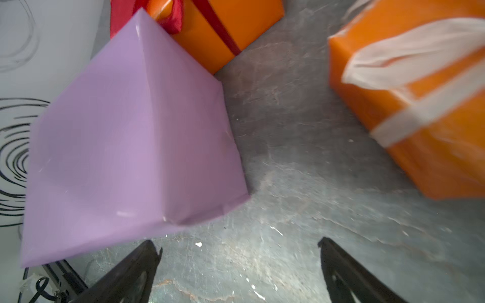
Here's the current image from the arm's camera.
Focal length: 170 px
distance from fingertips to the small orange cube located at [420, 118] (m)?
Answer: Around 0.125 metres, I'd say.
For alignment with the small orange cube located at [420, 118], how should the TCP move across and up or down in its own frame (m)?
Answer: Go 0.104 metres to the right and 0.060 metres up.
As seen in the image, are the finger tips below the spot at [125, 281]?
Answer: No.
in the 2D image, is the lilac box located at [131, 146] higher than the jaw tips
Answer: Yes.
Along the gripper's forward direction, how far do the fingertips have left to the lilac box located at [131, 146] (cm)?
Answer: Around 5.0 centimetres forward.
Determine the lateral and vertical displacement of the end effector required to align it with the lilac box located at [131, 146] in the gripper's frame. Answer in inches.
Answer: The sideways and vertical offset from the gripper's axis to the lilac box located at [131, 146] is 3.1 inches to the left and 1.4 inches up.
